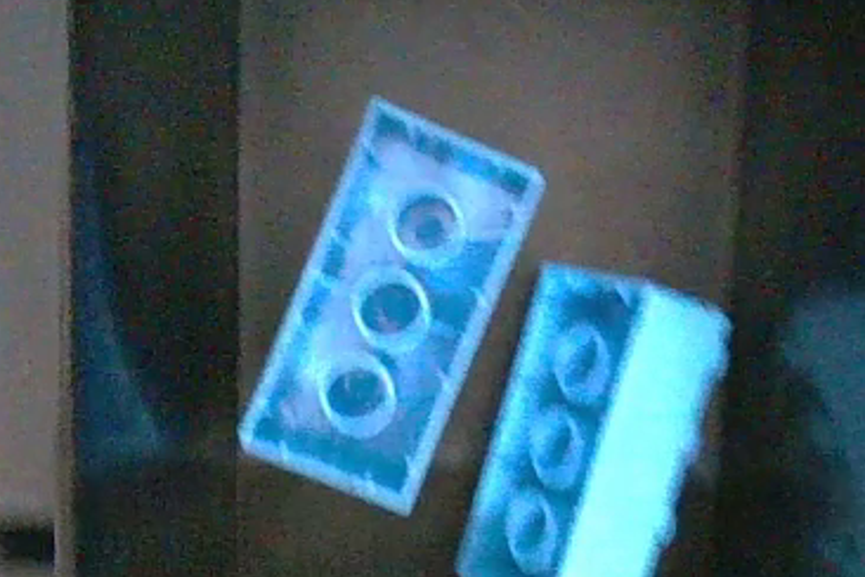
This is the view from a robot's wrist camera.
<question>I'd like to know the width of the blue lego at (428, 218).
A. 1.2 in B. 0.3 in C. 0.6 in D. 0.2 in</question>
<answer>A. 1.2 in</answer>
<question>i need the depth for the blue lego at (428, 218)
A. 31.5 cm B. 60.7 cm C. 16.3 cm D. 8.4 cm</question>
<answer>C. 16.3 cm</answer>
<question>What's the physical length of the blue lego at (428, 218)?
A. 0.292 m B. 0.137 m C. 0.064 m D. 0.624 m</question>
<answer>C. 0.064 m</answer>
